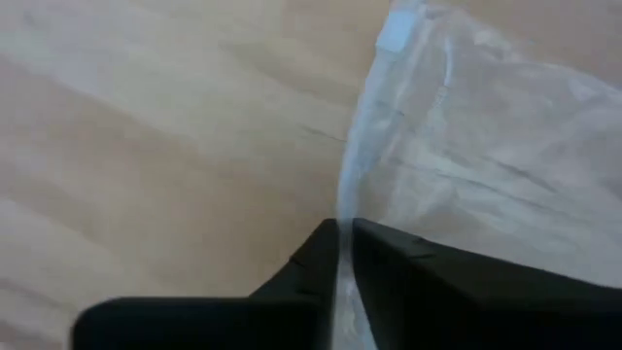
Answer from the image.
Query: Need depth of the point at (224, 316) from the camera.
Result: I'd say 3.4cm.
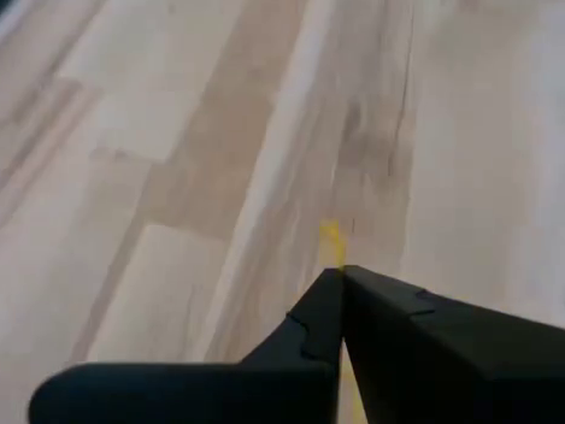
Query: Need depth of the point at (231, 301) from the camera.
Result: I'd say 18.5cm.
